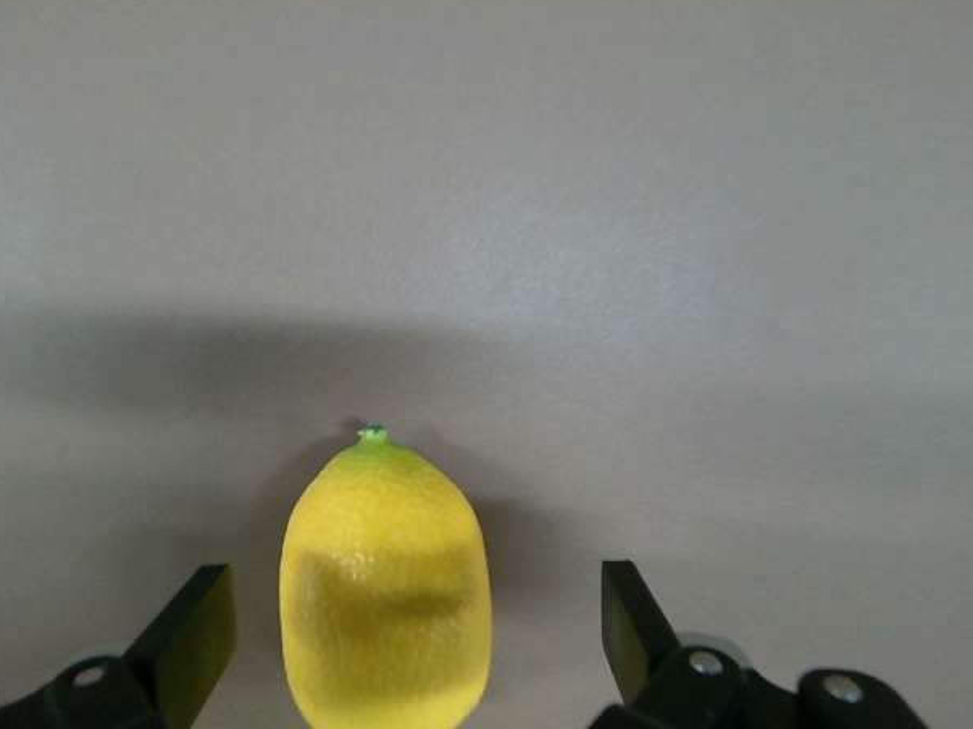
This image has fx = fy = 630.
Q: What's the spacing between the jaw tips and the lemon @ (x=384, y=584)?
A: 14 millimeters
